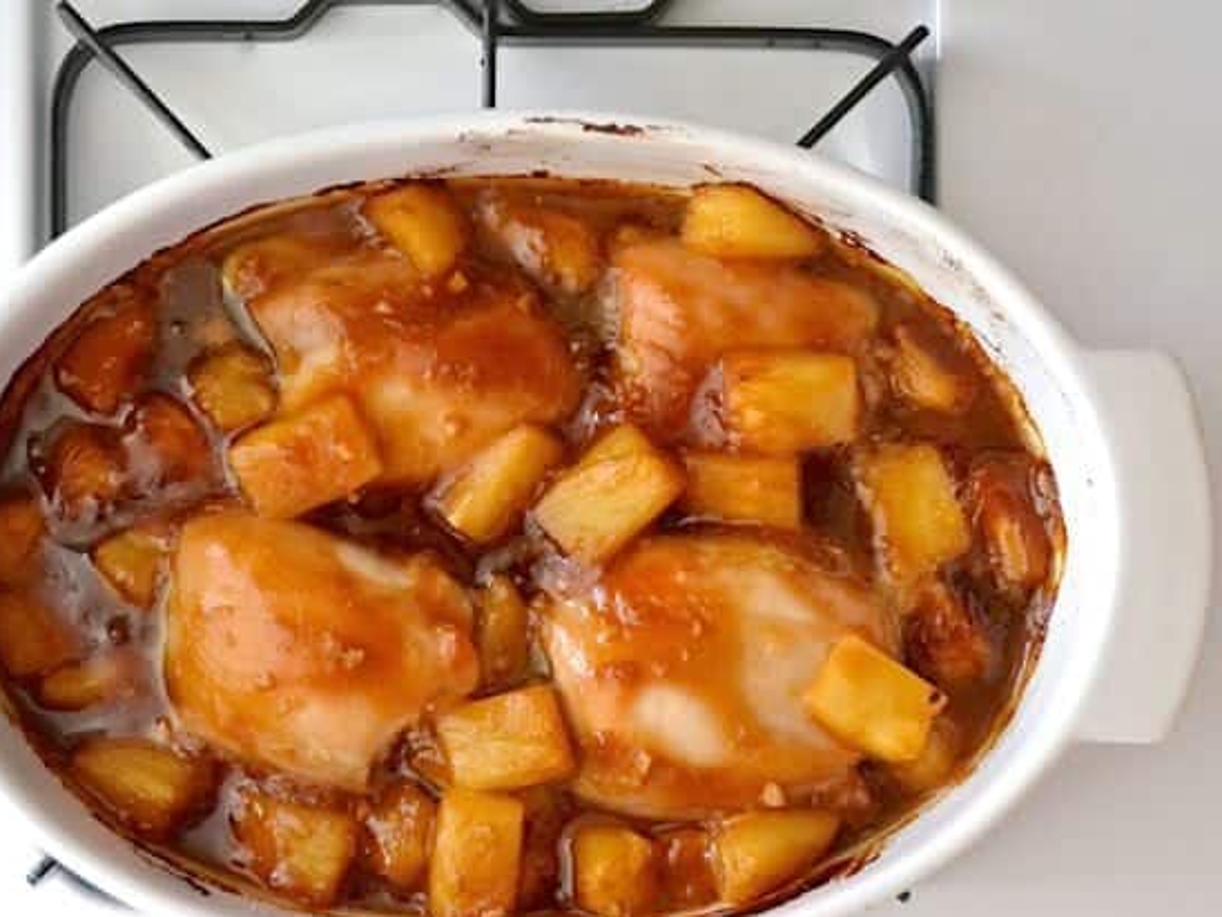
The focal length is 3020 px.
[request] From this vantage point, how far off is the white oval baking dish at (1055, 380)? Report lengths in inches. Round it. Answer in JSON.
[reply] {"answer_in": 31}
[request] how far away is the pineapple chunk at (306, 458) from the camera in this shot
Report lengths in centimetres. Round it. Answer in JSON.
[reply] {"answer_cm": 80}
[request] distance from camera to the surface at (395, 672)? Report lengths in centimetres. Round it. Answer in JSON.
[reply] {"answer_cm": 81}
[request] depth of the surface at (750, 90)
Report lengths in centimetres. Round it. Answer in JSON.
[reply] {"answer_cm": 88}
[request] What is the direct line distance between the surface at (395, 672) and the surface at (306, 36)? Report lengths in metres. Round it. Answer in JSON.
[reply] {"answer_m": 0.19}
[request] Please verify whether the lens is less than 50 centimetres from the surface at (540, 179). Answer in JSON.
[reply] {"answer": false}
